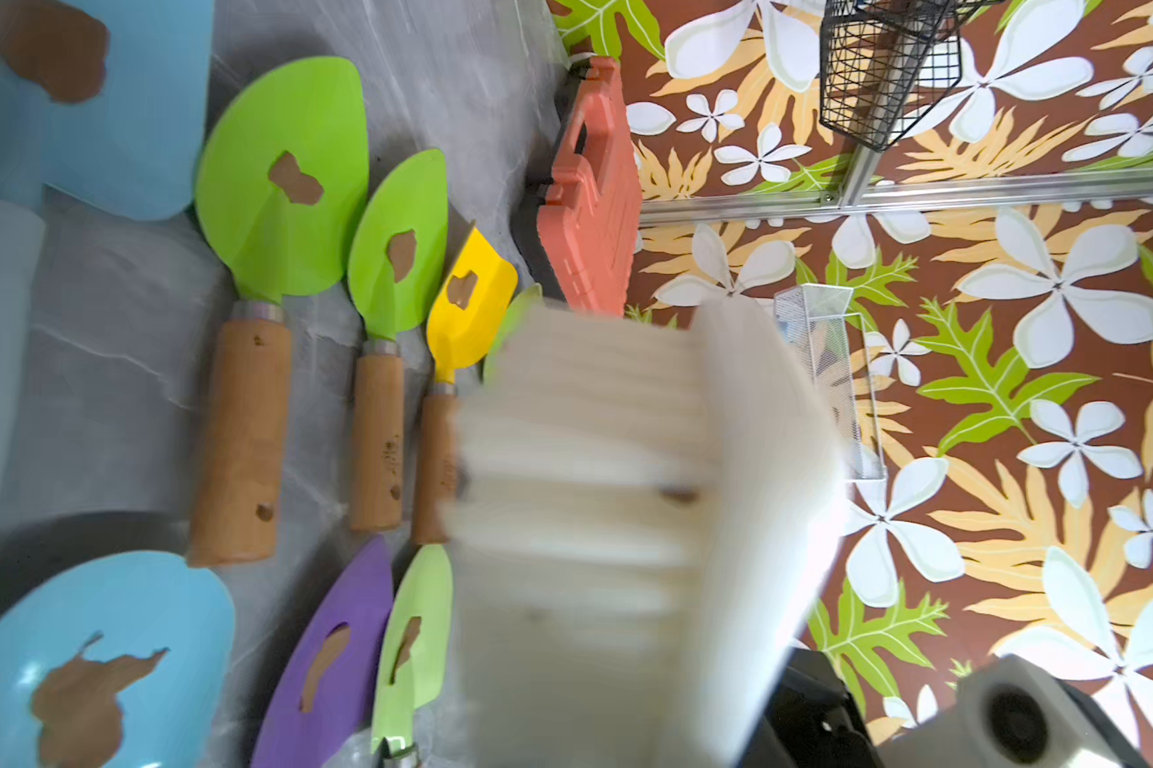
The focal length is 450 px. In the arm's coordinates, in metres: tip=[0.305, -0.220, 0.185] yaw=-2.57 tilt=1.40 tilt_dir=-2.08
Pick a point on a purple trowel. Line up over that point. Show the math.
Purple trowel: pixel (319, 708)
Going straight down, the gripper lands at: (90, 561)
Error right in the image ≈ 0.086 m
Error up in the image ≈ -0.098 m
Image right, in the arm's axes = (cos(yaw), sin(yaw)) = (cos(-2.57), sin(-2.57)) = (-0.841, -0.541)
Image up, in the arm's axes = (-sin(yaw), cos(yaw)) = (0.541, -0.841)
Move = error right * image right + error up * image up = 0.086 * (-0.841, -0.541) + (-0.098) * (0.541, -0.841) = (-0.125, 0.036) m
Target = tip + move = (0.305, -0.220) + (-0.125, 0.036) = (0.180, -0.184) m
Length of the move = sqrt((-0.125)^2 + 0.036^2) = 0.130 m
Already lined up (within 0.02 m)? 0.130 >= 0.02, so no
